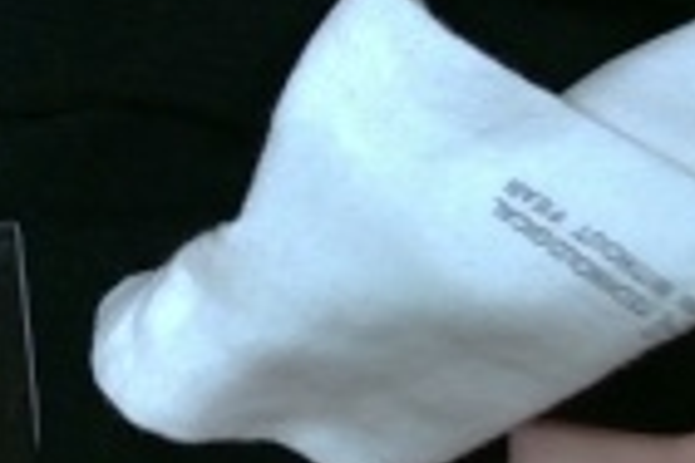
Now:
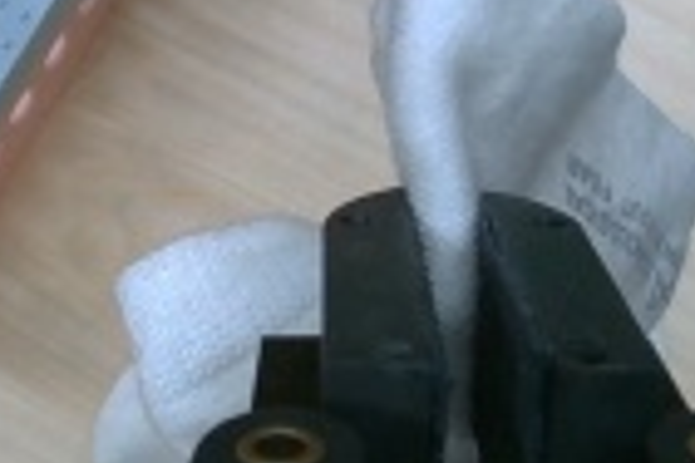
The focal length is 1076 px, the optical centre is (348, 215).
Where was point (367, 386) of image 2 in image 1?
on the gripper
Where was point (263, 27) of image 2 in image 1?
out of view
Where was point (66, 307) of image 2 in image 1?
out of view
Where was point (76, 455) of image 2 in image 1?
out of view
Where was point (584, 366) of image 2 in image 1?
on the gripper
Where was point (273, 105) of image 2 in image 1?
out of view
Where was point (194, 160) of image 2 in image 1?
out of view
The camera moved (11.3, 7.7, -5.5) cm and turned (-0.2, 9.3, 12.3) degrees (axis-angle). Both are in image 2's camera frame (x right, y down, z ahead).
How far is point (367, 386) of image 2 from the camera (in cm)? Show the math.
In image 1: it moves with the camera, so can't triangulate
Depth by eye: about 7.8 cm
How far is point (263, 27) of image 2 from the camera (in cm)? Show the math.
In image 1: out of view, so can't triangulate
Depth by eye: about 27.0 cm
